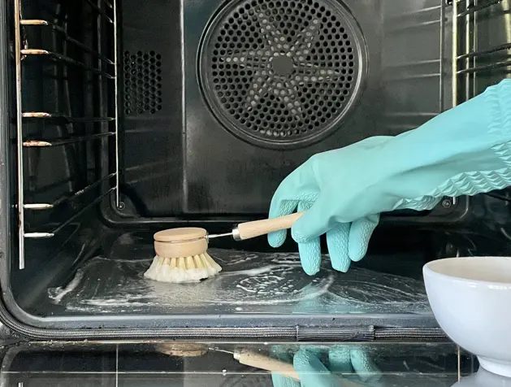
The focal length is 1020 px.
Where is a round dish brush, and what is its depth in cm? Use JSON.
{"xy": [194, 248], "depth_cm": 94.2}
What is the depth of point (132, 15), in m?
1.036
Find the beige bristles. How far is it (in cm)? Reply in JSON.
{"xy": [182, 268], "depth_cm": 93.0}
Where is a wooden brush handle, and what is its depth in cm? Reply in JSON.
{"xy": [266, 226], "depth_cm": 94.1}
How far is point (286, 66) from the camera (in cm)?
102.5
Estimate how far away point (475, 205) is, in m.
1.044
